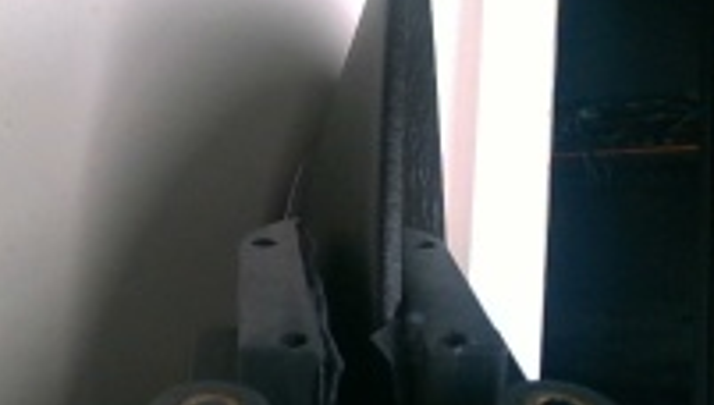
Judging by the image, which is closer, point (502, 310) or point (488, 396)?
point (488, 396)

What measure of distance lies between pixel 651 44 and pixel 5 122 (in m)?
1.40

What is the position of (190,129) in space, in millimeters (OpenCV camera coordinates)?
(-36, -15, 161)

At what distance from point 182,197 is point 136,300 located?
2.5cm

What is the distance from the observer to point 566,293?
1.69m

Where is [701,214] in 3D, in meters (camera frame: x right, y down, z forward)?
(0.486, 0.019, 1.161)

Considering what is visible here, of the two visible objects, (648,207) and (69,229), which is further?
(648,207)

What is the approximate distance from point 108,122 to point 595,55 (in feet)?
4.56

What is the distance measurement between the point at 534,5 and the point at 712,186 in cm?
81.2

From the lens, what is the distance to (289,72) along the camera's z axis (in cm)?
20.0

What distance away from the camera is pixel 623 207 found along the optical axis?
1.74 m

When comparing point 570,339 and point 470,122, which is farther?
point 570,339

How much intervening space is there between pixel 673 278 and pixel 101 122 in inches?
64.32

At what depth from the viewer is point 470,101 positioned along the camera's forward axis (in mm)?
313

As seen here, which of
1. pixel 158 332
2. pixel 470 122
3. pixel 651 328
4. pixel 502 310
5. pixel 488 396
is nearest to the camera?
pixel 488 396

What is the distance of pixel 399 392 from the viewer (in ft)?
0.26

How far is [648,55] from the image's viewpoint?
1.39 meters

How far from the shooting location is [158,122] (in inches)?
6.00

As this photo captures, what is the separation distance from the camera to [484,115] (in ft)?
1.19

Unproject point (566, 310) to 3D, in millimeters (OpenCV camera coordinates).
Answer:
(431, 228, 1663)

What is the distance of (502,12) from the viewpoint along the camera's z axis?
0.39m

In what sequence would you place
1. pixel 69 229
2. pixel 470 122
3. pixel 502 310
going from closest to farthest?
pixel 69 229, pixel 470 122, pixel 502 310

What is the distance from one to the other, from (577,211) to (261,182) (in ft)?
5.48
